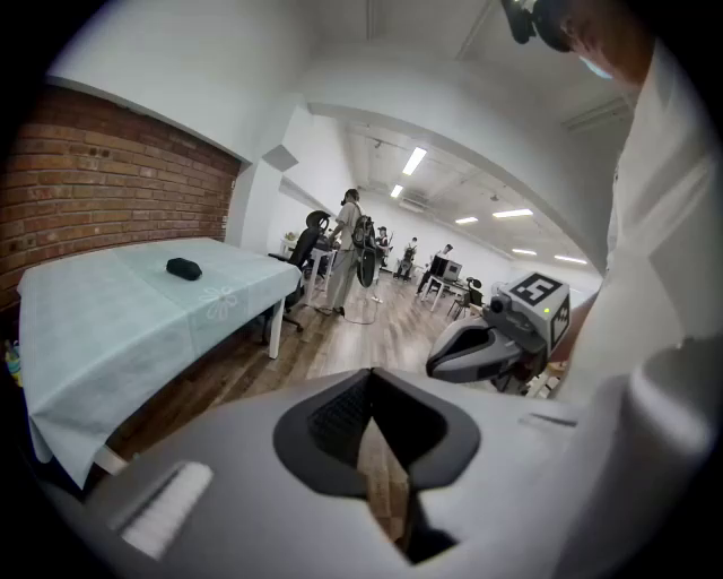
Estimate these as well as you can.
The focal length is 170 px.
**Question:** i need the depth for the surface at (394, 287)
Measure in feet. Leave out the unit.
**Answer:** 15.4

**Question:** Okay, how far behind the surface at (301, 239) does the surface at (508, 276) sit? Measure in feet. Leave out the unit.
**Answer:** 11.9

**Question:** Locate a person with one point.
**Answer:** (348, 244)

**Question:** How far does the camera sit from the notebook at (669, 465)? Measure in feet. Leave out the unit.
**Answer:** not in the image

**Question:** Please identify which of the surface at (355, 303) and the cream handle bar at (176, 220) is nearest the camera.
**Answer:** cream handle bar not visible

